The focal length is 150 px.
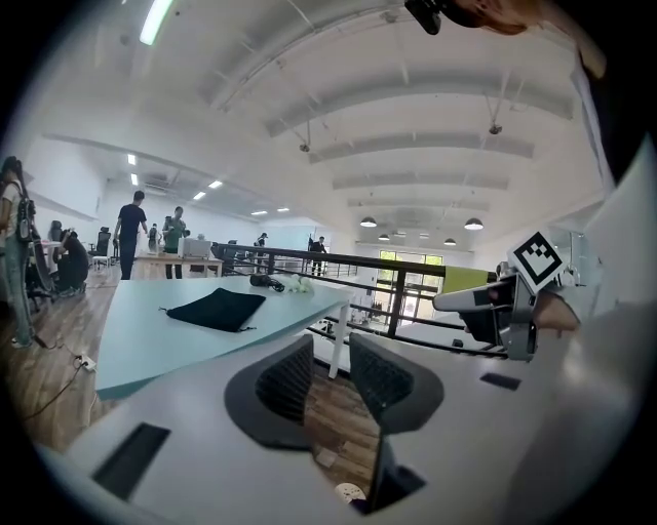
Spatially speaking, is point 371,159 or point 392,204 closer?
point 371,159

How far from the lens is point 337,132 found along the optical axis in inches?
110.36

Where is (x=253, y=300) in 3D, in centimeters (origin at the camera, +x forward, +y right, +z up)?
(60.5, -32.1, -16.6)

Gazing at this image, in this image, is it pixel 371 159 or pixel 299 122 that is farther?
pixel 371 159

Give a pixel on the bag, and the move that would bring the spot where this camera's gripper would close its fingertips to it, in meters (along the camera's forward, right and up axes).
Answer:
(219,309), offset (0.346, -0.386, -0.110)

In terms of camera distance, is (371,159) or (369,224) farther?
(369,224)

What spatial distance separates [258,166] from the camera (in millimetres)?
2748

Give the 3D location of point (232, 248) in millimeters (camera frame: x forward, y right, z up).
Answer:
(2212, -1527, 208)

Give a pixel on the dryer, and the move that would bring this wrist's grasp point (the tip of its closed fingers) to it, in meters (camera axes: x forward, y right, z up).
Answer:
(264, 281), offset (0.781, -0.400, -0.066)

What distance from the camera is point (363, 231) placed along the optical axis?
646.9cm

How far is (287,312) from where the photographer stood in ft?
1.881

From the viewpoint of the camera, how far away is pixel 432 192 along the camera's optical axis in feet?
13.921

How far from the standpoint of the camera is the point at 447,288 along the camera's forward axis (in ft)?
2.931

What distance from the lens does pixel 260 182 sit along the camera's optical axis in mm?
2873

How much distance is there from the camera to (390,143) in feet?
9.337

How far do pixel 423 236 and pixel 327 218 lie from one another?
13.502ft

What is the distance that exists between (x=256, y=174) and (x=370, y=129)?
2.580m

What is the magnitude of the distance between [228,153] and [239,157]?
0.782ft

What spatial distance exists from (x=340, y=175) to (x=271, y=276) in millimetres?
4549
